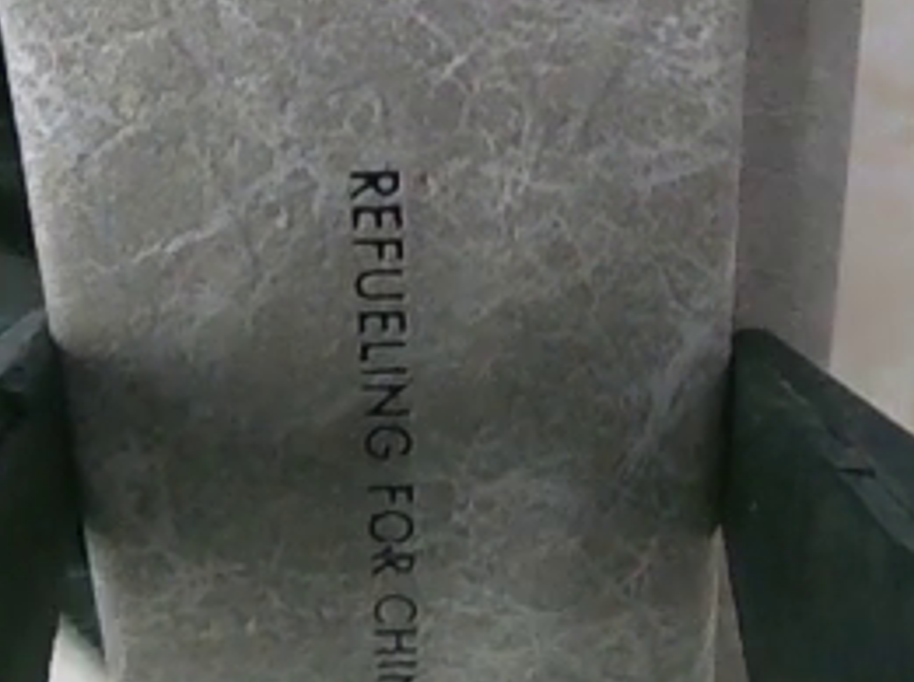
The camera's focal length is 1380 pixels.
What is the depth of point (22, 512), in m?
0.109
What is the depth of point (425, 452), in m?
0.131
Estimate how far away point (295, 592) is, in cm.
13.7
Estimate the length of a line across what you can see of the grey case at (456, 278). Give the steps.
True size ~ 6.3 cm
Edge pixels: (47, 278), (733, 278)
Apparent size = 733 - 47 = 686 px
